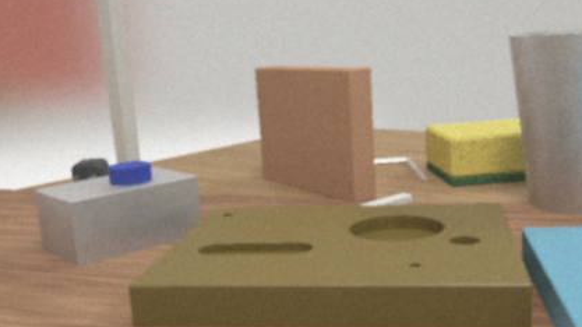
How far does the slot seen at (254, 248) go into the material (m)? 0.004
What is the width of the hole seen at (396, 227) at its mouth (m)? 0.044
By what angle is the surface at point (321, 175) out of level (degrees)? 90
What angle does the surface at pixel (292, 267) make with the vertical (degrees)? 90
